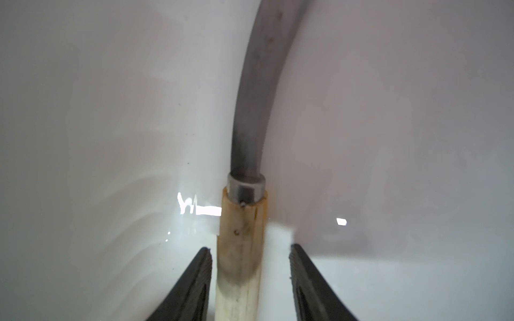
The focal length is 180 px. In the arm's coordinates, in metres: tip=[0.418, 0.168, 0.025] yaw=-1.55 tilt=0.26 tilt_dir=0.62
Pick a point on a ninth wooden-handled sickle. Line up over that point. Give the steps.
Ninth wooden-handled sickle: pixel (241, 227)
Spot straight below the gripper: (252, 258)
Gap right in the picture ≈ -0.001 m
Gap up in the picture ≈ 0.029 m
Picture right, in the arm's axes = (cos(yaw), sin(yaw)) = (cos(-1.55), sin(-1.55)) = (0.021, -1.000)
Picture up, in the arm's axes = (-sin(yaw), cos(yaw)) = (1.000, 0.021)
Move = gap right × picture right + gap up × picture up = -0.001 × (0.021, -1.000) + 0.029 × (1.000, 0.021) = (0.029, 0.002) m
Goal = tip + move = (0.418, 0.168) + (0.029, 0.002) = (0.447, 0.170) m
Length of the move = √(0.029² + 0.002²) = 0.029 m
Already lined up (within 0.02 m)? 0.029 ≥ 0.02, so no
